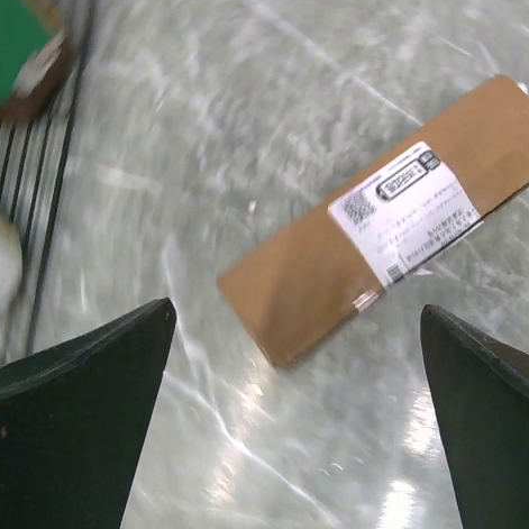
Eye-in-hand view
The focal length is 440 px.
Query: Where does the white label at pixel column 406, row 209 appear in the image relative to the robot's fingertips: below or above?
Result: Above
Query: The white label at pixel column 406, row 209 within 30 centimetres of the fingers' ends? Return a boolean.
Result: True
